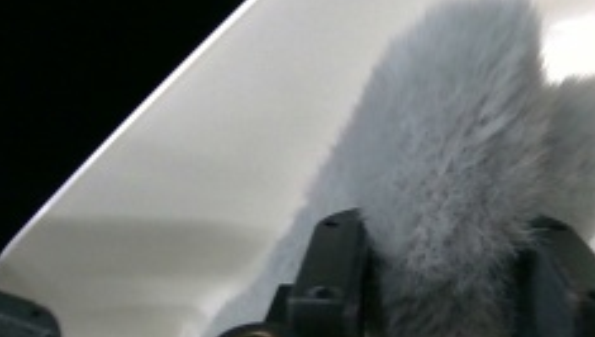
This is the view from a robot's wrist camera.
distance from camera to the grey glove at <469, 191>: 83 mm
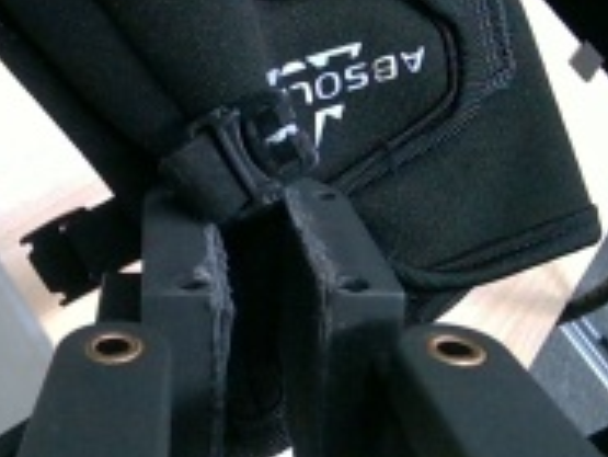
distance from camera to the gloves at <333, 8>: 115 mm
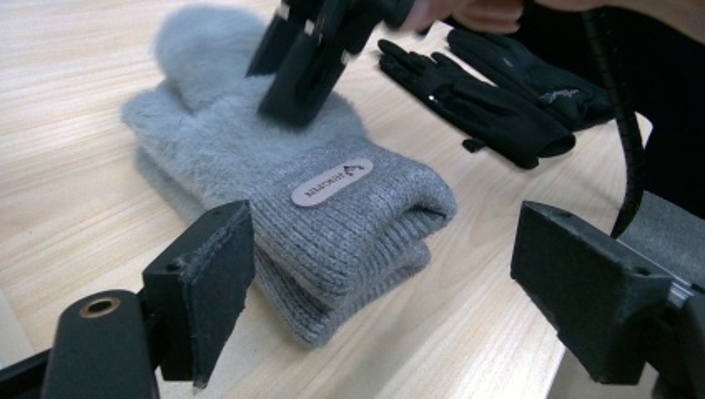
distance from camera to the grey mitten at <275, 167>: 155 mm
